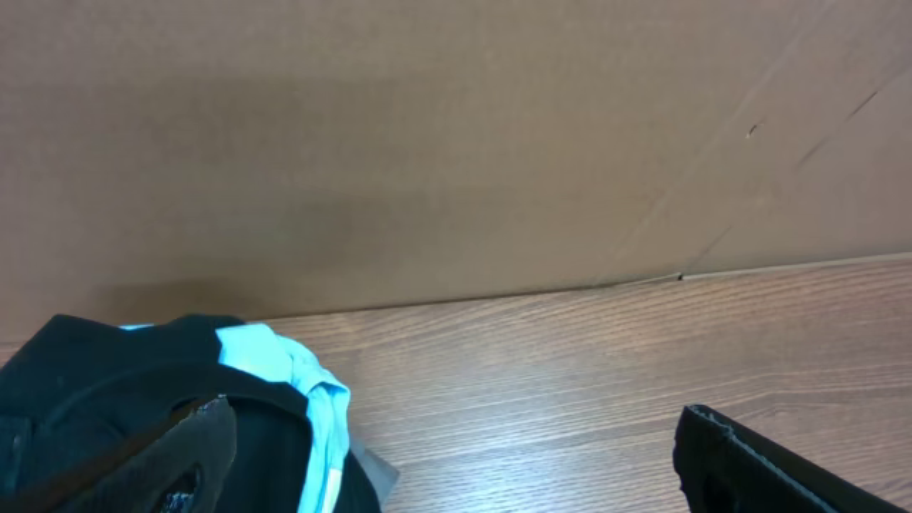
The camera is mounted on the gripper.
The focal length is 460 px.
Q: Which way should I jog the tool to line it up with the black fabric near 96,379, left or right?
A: Left
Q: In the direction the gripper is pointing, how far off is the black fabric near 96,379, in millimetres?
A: Roughly 125 mm
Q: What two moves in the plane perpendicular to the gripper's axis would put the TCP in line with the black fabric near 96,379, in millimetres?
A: Left 199 mm, then down 99 mm
